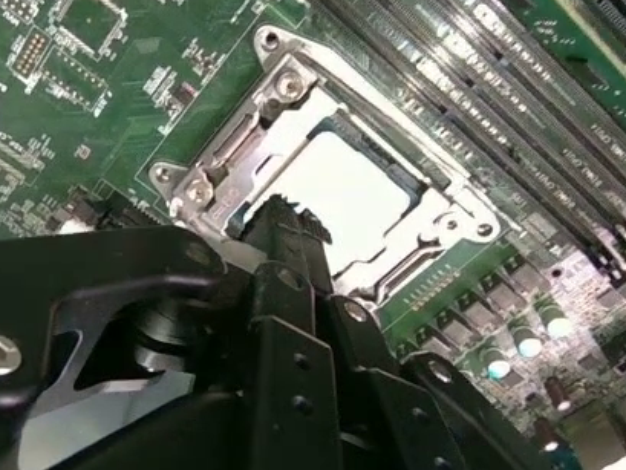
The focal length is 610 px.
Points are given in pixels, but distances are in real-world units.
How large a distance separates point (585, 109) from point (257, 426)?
15.6 cm

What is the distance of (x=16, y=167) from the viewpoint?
0.656 feet

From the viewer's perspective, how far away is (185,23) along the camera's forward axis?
0.18 m

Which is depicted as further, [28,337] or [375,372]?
[375,372]

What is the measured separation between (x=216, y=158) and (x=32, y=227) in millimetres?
77

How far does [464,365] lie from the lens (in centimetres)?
23.9

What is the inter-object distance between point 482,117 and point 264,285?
10.8 centimetres

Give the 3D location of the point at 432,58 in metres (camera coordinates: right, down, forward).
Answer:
(0.034, -0.051, 0.183)

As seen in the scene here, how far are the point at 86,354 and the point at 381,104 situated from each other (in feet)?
0.41

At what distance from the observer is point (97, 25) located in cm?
17.9

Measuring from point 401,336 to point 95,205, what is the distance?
121 millimetres

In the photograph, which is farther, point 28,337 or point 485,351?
point 485,351

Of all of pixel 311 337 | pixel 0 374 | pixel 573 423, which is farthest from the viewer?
pixel 573 423

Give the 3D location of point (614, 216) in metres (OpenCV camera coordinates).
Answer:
(0.095, -0.005, 0.204)

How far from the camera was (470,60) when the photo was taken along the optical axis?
183 millimetres

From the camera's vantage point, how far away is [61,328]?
0.08m

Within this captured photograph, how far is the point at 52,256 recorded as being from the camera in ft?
0.28

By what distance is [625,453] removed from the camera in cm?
22.3

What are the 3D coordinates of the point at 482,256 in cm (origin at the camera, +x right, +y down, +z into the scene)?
(5.8, 0.8, 21.6)

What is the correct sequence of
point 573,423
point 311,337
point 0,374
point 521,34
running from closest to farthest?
point 0,374 < point 311,337 < point 521,34 < point 573,423

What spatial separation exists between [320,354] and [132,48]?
0.416ft

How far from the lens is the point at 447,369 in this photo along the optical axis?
0.404 ft

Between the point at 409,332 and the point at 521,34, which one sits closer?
the point at 521,34
